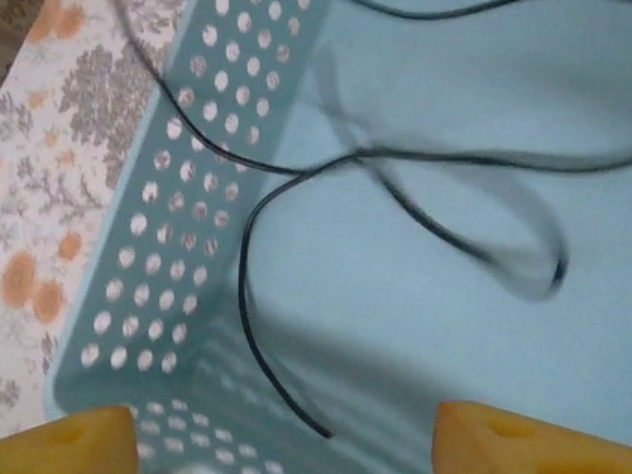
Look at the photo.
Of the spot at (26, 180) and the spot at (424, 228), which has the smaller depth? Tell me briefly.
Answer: I'd say the spot at (424, 228).
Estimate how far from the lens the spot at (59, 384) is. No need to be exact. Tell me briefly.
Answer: Roughly 24 centimetres from the viewpoint.
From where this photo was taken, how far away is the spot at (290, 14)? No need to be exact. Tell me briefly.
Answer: The depth is 29 centimetres.
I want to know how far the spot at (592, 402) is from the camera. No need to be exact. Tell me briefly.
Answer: That's 21 centimetres.
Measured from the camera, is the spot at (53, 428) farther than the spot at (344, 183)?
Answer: nope
